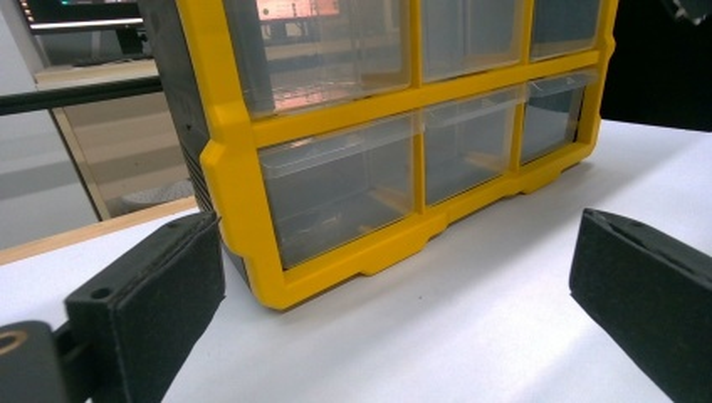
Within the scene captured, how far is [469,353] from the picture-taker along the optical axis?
192mm

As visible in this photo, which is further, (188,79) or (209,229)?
(188,79)

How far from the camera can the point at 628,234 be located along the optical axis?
66mm

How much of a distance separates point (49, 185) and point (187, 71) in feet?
4.049

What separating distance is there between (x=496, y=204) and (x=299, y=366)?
233 mm

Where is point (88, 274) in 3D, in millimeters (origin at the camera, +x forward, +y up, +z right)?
(289, -58, -215)

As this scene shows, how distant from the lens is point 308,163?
0.199 m

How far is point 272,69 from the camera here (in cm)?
18.5

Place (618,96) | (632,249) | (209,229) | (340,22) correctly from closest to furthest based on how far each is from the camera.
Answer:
(632,249) < (209,229) < (340,22) < (618,96)

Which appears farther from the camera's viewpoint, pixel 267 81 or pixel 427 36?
pixel 427 36

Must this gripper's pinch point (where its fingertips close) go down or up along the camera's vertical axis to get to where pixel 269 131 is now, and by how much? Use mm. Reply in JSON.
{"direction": "up", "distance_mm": 43}

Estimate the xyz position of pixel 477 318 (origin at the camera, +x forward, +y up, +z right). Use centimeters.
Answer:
(21.5, -6.9, 7.1)

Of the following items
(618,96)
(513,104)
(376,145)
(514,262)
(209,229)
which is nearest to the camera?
(209,229)

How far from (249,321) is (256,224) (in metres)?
0.073

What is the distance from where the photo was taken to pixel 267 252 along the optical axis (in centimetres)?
20.3

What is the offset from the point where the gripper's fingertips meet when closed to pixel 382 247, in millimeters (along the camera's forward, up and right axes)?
(140, -24, 8)

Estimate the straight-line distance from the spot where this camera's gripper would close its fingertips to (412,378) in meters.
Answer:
0.107

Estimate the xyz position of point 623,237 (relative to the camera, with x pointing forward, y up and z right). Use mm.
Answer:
(67, -7, 49)

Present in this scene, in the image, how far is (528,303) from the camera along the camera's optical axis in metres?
0.222

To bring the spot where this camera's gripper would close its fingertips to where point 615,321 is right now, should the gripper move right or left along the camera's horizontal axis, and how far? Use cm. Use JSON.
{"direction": "right", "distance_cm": 4.0}

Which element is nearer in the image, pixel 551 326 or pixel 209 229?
pixel 209 229

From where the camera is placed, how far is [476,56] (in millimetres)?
269

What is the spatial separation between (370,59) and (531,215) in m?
0.198

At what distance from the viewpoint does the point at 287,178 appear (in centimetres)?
21.3

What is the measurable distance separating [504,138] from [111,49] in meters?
1.729

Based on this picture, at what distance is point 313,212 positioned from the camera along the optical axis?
23.1cm

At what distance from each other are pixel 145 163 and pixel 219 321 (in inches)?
47.97
